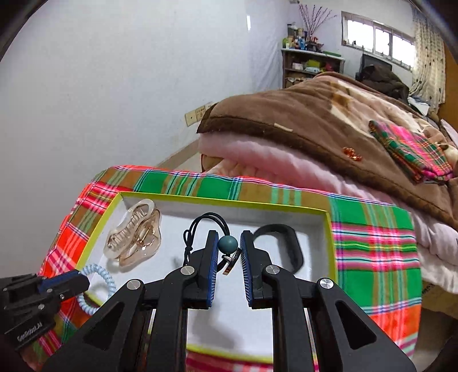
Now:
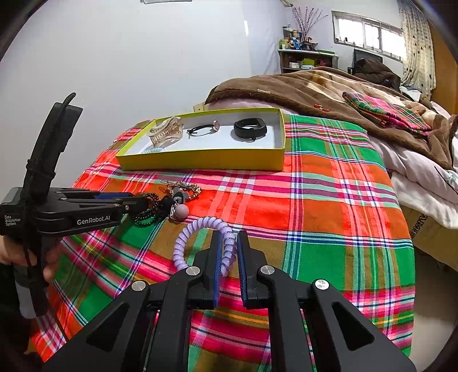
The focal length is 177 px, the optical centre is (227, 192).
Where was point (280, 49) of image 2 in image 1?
[284, 48]
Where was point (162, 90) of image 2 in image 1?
[147, 97]
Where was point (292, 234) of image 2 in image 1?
out of view
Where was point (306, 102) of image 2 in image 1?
[335, 144]
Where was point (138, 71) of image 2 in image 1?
[118, 76]
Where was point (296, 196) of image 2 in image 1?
out of view
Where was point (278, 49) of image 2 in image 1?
[281, 48]
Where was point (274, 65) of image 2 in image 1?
[276, 66]
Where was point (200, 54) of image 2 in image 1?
[194, 52]
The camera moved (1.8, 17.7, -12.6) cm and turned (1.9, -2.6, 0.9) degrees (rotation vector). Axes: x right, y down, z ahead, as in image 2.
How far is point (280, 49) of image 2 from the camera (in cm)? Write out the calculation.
Match in image 1: (284, 48)
Lens distortion: too large to triangulate
Estimated depth ≈ 162.0 cm
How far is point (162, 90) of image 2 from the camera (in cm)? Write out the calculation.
Match in image 1: (147, 97)
Lens distortion: too large to triangulate
Estimated depth ≈ 92.2 cm
